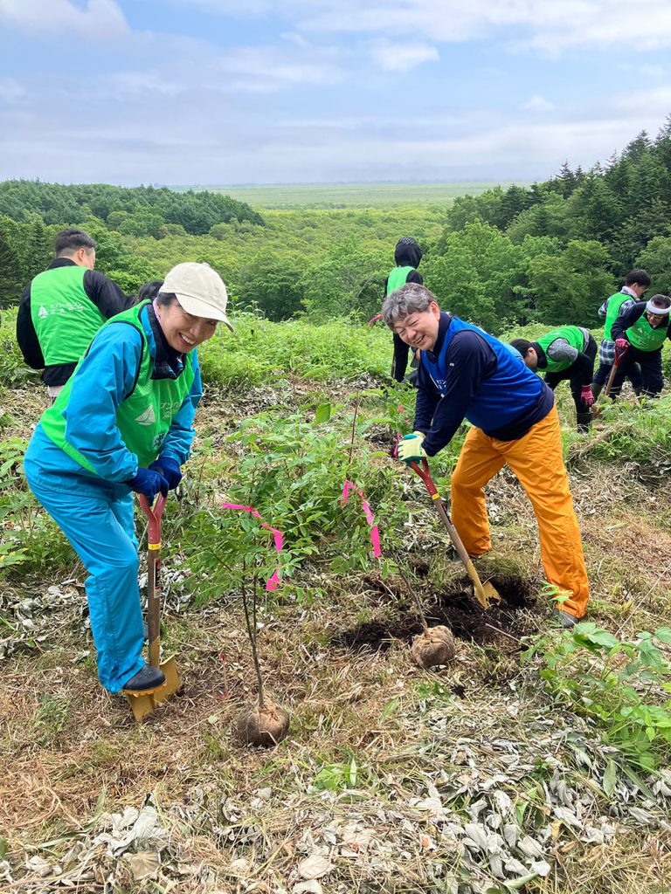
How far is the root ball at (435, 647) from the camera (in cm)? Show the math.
Opposite edges: (410, 647), (455, 647)
Actual size ≈ 22.1 cm
Size in pixels = 455 - 410 = 45 px
Focal length ≈ 600 px
Distance = focal length · actual size / size in pixels = 600 · 22.1 / 45 = 294.7 cm
